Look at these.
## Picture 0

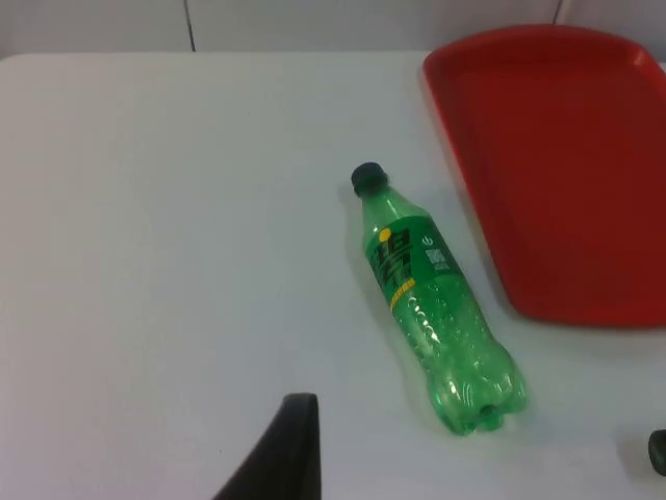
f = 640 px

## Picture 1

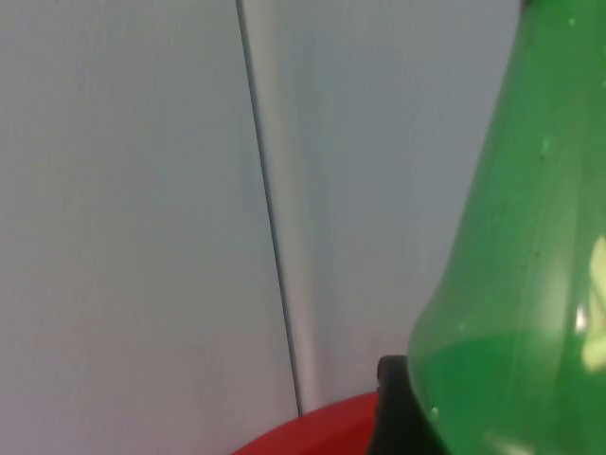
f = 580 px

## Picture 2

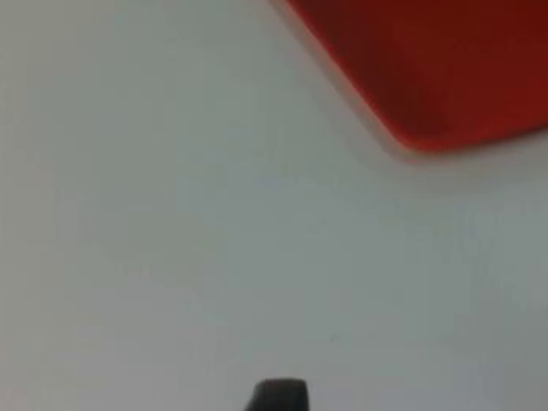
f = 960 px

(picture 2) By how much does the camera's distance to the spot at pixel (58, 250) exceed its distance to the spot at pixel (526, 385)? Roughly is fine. 8 centimetres
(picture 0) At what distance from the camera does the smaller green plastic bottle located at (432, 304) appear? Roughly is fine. 45 centimetres
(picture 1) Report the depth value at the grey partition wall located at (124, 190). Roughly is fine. 21 centimetres
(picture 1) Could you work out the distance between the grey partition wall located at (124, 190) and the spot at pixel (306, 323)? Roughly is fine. 11 centimetres
